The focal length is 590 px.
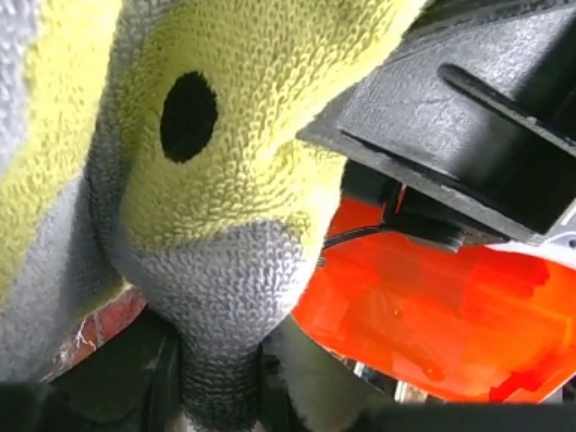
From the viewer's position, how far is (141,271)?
0.345 ft

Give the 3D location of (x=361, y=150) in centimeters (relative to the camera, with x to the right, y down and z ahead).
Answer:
(1.5, -1.3, 12.2)

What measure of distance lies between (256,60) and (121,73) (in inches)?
0.96

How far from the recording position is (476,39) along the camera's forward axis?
124 mm

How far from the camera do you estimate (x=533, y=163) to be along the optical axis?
150 mm

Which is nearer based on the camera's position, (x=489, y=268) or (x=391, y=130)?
(x=391, y=130)

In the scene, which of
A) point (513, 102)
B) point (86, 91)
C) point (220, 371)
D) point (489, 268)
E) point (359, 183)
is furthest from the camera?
point (489, 268)

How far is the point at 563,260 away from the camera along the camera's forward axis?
424 millimetres

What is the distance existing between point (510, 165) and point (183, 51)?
91 mm

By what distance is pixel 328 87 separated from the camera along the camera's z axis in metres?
0.101

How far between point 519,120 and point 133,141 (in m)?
0.088

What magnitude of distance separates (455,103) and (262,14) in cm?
5.5

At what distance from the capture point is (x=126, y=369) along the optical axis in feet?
0.278

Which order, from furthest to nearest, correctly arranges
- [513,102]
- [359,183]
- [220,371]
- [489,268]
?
[489,268]
[359,183]
[513,102]
[220,371]

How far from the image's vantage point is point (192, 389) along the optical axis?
10.9 cm

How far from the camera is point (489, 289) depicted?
2.550 ft

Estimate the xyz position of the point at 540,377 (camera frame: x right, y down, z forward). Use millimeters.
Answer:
(320, 206, 772)

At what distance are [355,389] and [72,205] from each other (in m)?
0.055

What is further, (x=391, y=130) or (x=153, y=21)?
(x=391, y=130)

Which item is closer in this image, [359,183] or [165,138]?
[165,138]

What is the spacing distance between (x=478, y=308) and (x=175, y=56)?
0.748 metres

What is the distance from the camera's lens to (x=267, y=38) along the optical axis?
0.316ft

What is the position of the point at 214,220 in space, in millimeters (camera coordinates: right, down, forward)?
(-13, 1, 101)
